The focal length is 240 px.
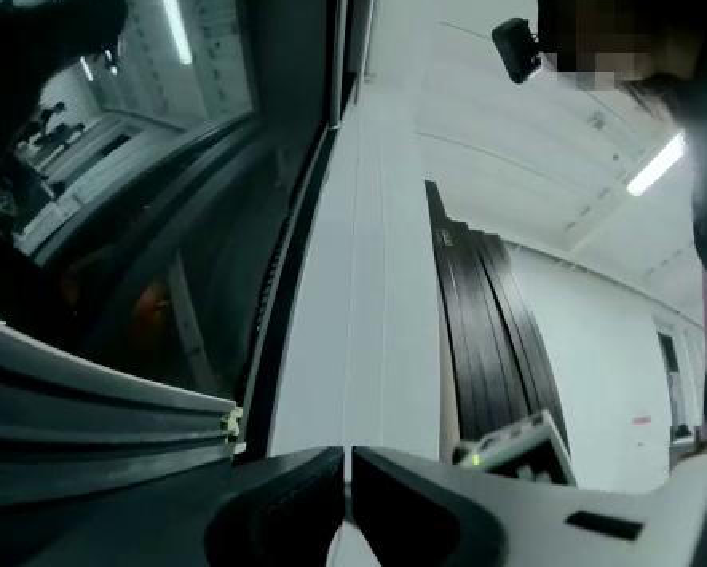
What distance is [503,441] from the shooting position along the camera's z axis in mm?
115

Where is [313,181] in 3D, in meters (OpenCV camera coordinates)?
(-0.084, -0.221, 0.507)

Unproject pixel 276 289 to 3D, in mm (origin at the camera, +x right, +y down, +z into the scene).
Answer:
(-115, 8, 354)

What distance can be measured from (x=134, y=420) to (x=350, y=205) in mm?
522

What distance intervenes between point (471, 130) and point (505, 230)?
43.27 inches

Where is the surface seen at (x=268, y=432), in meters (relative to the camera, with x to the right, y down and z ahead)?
(-0.109, 0.187, 0.259)

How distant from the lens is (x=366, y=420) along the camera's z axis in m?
0.310

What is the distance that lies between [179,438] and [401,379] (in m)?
0.303

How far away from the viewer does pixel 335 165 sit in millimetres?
616

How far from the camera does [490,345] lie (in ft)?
1.936

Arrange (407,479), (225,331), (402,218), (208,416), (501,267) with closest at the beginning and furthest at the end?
(407,479) → (208,416) → (225,331) → (402,218) → (501,267)

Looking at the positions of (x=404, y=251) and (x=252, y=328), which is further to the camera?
(x=404, y=251)

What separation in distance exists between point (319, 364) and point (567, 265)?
3.152 metres

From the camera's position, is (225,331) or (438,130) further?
(438,130)

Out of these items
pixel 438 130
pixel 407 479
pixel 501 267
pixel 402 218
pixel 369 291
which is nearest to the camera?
pixel 407 479

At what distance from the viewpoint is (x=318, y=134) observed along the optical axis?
584mm

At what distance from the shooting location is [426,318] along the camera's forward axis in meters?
0.412

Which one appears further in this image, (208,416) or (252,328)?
(252,328)

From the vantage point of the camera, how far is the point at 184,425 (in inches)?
5.69

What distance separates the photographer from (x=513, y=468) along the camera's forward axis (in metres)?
0.101

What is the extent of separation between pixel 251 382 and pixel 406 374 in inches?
9.08

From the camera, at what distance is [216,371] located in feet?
0.709

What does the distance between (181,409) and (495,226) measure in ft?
8.710
